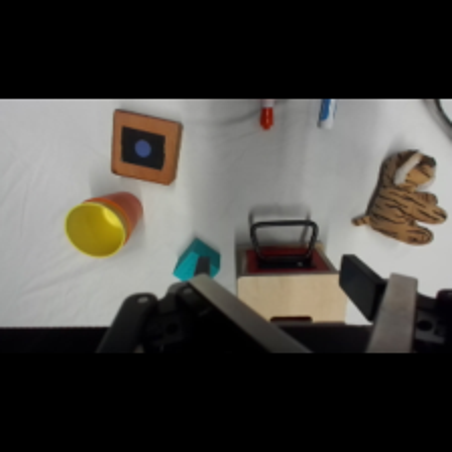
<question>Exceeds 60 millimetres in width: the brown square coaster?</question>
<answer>Yes.</answer>
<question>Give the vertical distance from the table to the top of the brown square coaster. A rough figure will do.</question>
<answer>About 37 millimetres.</answer>
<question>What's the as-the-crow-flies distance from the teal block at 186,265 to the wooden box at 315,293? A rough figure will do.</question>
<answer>About 201 millimetres.</answer>
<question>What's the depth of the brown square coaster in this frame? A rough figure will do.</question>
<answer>About 349 millimetres.</answer>
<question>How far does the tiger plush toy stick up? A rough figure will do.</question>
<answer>About 72 millimetres.</answer>
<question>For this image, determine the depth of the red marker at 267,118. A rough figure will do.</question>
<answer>About 354 millimetres.</answer>
